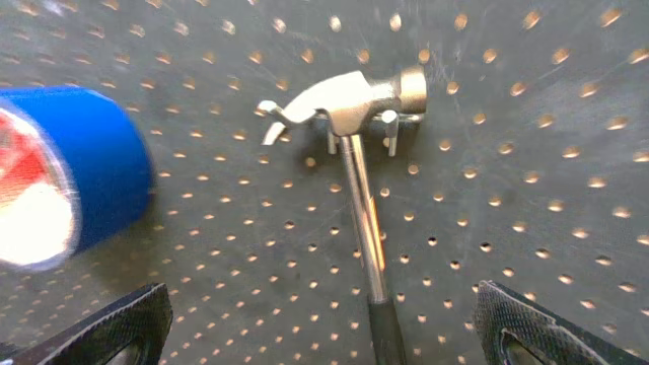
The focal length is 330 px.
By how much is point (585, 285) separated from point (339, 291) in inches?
4.58

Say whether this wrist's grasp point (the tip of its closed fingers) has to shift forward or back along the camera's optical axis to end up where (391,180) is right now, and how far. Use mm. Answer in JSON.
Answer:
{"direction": "forward", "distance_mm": 51}

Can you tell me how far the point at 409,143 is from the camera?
0.14 metres

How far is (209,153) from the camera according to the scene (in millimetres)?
169

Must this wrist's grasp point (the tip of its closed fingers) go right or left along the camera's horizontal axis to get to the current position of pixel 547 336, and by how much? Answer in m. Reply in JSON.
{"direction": "right", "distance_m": 0.047}

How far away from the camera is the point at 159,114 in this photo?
0.17 metres

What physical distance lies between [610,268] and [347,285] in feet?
0.39

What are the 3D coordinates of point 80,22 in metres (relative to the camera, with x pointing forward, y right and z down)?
(0.165, -0.121, -0.082)

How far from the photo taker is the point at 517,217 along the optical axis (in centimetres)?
14.4

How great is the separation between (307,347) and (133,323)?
15.1 centimetres

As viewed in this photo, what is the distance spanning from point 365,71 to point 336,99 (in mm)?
19

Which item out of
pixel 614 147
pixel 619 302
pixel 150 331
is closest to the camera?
pixel 150 331

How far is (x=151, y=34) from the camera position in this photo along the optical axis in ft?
0.52

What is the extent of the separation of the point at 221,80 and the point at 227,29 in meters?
0.02

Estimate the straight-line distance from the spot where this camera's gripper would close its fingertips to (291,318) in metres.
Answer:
0.12

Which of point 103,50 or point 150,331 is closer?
point 150,331

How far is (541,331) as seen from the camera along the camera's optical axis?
0.233 ft

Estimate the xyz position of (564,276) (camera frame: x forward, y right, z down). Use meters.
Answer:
(0.151, 0.110, 0.041)

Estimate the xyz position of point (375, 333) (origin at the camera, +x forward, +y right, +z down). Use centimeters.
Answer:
(17.8, 2.8, 7.9)

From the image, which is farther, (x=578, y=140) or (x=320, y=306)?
(x=320, y=306)

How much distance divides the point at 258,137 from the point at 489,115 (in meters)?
0.10

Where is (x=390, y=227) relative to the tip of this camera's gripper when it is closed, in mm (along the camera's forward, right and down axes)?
(60, 32, -10)

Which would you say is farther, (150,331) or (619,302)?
(619,302)

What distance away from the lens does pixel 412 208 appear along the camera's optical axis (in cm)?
15.3

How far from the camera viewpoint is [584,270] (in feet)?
0.48

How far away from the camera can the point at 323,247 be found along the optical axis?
174 millimetres

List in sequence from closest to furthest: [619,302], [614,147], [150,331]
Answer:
[150,331] < [614,147] < [619,302]
